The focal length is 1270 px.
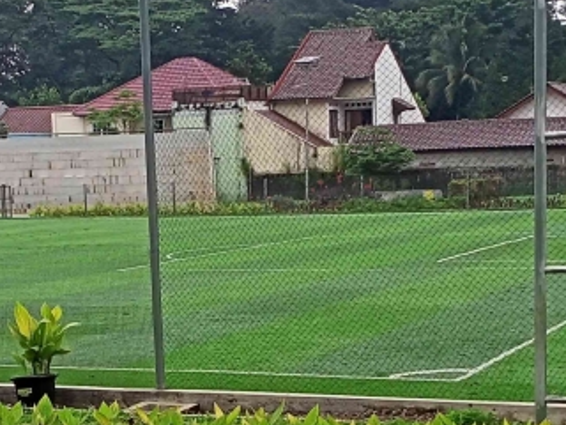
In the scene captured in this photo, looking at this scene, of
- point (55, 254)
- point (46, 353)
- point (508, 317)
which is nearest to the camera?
point (46, 353)

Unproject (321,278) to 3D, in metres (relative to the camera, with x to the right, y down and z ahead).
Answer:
(0.37, 0.65, 12.56)

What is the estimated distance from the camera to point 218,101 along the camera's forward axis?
28.0 ft

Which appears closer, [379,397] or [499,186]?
[379,397]

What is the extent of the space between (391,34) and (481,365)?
9.56 feet

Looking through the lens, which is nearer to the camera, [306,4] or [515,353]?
[306,4]

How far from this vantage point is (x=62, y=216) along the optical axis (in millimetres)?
35041

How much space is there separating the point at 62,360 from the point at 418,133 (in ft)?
11.8

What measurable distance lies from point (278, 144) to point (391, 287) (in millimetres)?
6275

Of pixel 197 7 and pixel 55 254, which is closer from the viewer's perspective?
pixel 197 7

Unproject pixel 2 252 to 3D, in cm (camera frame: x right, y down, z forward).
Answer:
(-512, 72, 2285)

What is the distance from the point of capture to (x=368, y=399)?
7969 millimetres

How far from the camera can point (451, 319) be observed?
12405mm

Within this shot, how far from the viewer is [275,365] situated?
9934 mm

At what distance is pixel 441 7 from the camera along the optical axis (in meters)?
7.83

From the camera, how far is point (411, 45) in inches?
321

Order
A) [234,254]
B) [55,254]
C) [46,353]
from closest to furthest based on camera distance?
[46,353]
[234,254]
[55,254]

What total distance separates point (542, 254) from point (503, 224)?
485 centimetres

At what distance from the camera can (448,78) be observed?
815 cm

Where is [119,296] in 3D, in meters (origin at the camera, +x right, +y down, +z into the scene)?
(-1.93, 0.99, 14.91)

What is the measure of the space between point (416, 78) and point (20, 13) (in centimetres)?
2853

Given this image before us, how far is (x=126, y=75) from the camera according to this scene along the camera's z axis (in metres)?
9.42

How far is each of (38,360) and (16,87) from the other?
2632cm
